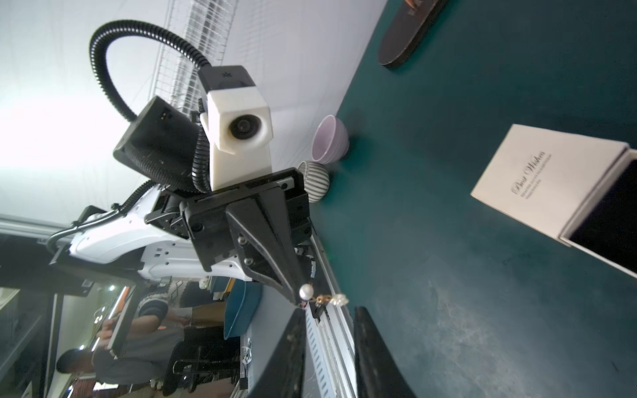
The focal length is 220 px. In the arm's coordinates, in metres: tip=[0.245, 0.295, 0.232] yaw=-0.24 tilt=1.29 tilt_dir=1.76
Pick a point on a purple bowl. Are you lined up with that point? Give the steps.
Purple bowl: at (332, 143)
Going straight down, the gripper lands at: (526, 343)
Gap right in the image ≈ -0.193 m
Gap up in the image ≈ 0.367 m
Image right, in the arm's axes = (cos(yaw), sin(yaw)) = (cos(-0.24), sin(-0.24)) = (0.971, -0.238)
Image up, in the arm's axes = (-sin(yaw), cos(yaw)) = (0.238, 0.971)
Move = gap right × image right + gap up × image up = -0.193 × (0.971, -0.238) + 0.367 × (0.238, 0.971) = (-0.100, 0.402) m
Target = tip + move = (0.245, 0.295) + (-0.100, 0.402) = (0.145, 0.697) m
Length of the move = √((-0.100)² + 0.402²) = 0.414 m
Lined up (within 0.02 m)? 0.414 ≥ 0.02, so no
